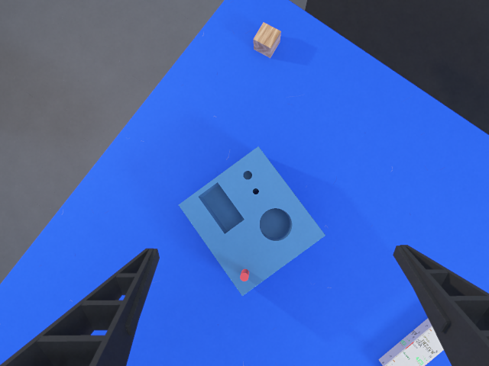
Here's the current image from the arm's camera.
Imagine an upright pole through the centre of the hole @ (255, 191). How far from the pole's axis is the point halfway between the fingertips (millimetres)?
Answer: 36 mm
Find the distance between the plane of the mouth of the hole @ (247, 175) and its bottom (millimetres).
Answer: 17 mm
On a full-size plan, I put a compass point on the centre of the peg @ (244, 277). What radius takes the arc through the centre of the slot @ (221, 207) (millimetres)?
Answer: 78 mm
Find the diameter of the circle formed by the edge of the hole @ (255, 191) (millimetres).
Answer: 7 mm
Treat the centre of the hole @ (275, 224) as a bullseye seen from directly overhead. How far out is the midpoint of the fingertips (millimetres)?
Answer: 10 mm
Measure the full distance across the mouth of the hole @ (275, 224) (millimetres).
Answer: 37 mm
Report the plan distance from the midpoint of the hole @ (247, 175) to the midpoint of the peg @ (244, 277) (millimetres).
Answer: 110 mm
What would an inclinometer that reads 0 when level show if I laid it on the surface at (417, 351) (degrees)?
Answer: 0°
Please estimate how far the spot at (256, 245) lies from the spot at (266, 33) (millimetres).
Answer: 267 mm
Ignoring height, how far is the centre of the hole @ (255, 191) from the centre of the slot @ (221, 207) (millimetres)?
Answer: 44 mm
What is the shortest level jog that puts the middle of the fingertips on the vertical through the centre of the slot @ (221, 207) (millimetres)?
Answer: 55 mm
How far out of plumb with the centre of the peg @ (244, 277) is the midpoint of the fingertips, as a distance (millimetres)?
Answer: 63 mm
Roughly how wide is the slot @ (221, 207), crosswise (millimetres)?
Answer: 28 mm
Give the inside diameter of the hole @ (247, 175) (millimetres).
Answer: 10 mm
